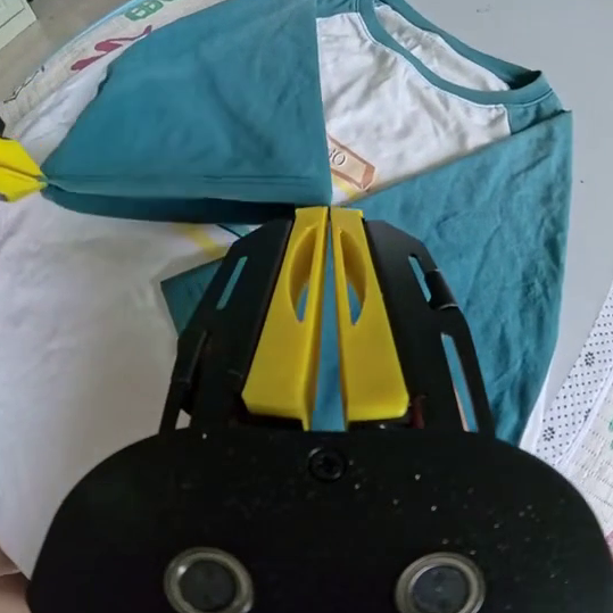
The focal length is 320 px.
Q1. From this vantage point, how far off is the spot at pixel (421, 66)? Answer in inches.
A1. 8.4

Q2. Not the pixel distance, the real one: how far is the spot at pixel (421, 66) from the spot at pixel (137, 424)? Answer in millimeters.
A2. 350

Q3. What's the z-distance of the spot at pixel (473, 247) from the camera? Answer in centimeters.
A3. 19.5

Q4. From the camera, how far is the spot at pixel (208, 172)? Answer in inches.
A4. 7.8

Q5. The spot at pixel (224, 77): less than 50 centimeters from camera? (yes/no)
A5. Yes

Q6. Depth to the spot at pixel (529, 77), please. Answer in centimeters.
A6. 20.9

